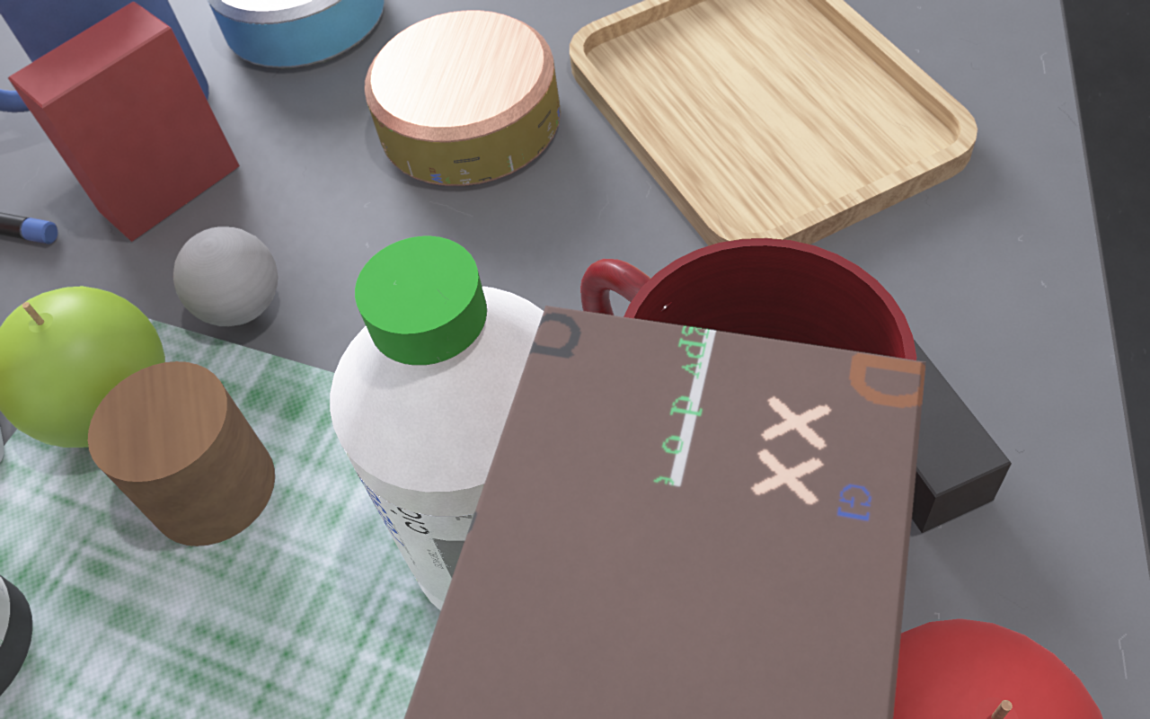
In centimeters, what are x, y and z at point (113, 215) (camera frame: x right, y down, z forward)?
(-20.0, -6.3, 45.6)

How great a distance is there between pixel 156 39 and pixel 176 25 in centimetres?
7.5

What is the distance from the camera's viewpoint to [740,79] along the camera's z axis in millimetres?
488

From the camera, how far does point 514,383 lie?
0.875 feet

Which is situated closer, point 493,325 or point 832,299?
point 493,325

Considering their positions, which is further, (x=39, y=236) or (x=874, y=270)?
(x=39, y=236)

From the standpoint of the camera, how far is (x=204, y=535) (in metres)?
0.370

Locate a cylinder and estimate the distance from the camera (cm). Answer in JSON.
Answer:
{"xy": [182, 453], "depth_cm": 34.1}

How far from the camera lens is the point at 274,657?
1.147 ft

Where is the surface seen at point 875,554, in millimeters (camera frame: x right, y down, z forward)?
(41, 26, 142)

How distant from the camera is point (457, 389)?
0.851 ft

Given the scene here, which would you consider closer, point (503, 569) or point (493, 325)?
point (503, 569)

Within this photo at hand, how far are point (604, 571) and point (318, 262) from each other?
13.23 inches

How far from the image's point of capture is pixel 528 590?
144 mm

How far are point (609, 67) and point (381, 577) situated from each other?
26.9 centimetres

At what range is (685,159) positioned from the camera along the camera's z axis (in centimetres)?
46.2

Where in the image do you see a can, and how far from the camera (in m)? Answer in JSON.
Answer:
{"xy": [464, 98], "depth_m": 0.451}

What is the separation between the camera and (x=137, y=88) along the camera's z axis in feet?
1.415

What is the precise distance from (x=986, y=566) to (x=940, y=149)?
0.625 ft
